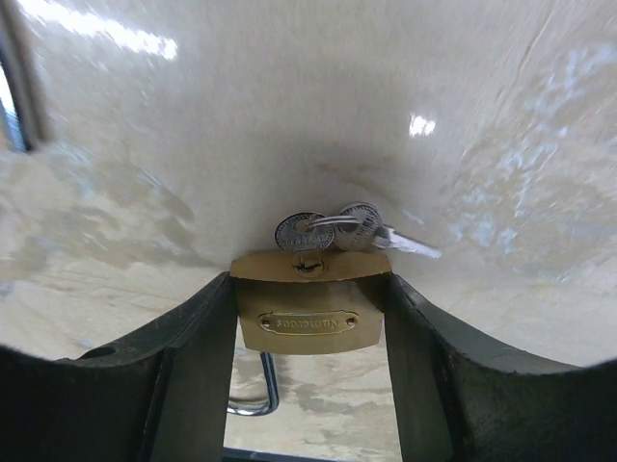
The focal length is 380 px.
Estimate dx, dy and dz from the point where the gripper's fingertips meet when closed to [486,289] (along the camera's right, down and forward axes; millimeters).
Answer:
(73, 4, 10)

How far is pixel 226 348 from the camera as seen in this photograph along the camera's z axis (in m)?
0.116

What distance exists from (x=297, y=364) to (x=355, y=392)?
0.144 ft

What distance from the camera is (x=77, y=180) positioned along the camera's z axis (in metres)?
0.125

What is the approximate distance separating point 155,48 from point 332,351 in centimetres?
11.8

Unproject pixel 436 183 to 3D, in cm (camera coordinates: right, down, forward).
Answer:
(4.0, -1.8, 12.6)

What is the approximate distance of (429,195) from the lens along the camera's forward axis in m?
0.129

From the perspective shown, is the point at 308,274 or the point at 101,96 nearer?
the point at 101,96

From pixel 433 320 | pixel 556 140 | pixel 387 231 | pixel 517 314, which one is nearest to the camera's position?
pixel 433 320

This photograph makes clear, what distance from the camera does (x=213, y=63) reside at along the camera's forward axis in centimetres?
10.1

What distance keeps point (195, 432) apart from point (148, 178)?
79mm

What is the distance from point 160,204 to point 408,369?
97mm

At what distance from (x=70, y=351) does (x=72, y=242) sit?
8.0 centimetres

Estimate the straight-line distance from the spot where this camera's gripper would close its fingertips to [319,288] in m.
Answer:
0.018

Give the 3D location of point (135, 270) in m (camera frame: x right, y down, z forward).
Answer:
(-0.073, 0.014, 0.153)

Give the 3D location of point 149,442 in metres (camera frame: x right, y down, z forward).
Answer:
(-0.030, 0.038, 0.068)

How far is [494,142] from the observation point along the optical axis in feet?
0.382

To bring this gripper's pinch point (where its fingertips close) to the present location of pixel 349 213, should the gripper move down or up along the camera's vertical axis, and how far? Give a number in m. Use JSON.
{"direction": "up", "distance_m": 0.026}

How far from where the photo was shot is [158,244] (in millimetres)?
144

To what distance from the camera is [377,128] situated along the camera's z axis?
0.113 metres

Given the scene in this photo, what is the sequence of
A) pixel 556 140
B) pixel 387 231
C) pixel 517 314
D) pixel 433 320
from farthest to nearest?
pixel 517 314 → pixel 387 231 → pixel 556 140 → pixel 433 320

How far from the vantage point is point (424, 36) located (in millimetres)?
97

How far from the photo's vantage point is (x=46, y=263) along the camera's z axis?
0.491ft

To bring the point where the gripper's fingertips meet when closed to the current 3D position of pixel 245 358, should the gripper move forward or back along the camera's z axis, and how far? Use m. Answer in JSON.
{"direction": "forward", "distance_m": 0.044}

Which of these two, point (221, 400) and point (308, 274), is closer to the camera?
point (221, 400)

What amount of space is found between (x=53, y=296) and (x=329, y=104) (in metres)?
0.145

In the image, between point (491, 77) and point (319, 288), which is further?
point (319, 288)
